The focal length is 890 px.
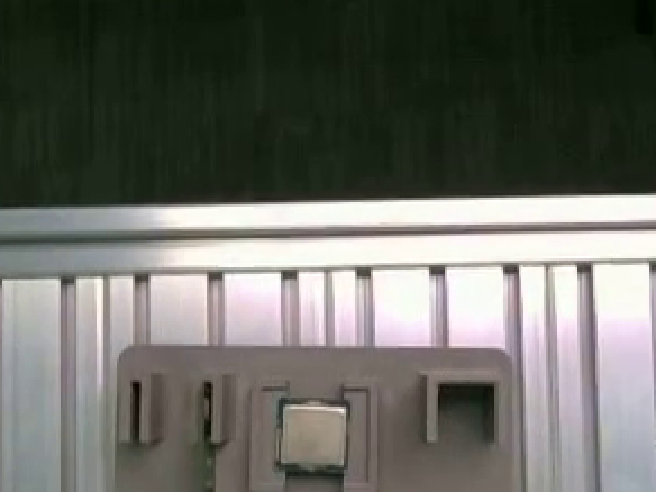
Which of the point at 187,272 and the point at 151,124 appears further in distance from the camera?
the point at 151,124

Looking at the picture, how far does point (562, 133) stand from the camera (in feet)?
4.30

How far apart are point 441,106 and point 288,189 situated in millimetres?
256

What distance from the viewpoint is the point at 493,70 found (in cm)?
133.1

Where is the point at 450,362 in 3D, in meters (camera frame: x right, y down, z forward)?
(0.064, 0.061, 0.459)

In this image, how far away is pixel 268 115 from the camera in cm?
134.0

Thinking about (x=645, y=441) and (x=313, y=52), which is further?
(x=313, y=52)

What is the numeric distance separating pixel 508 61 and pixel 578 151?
16.9 cm

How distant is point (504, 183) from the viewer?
1304 millimetres

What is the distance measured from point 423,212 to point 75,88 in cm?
100.0

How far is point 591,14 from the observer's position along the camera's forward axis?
1337 millimetres

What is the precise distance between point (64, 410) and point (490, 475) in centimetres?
22.8

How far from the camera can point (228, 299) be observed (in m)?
0.48

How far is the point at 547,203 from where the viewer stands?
476mm

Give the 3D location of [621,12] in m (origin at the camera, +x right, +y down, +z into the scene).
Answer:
(0.440, -0.349, 1.335)

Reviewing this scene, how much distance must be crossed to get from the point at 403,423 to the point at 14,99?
3.544 feet

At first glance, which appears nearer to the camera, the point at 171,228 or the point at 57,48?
the point at 171,228

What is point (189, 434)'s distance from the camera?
0.46 meters

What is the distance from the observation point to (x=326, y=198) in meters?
1.32

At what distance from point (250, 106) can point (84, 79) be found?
24.8cm

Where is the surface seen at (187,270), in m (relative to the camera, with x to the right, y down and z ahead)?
(-0.074, 0.014, 0.483)
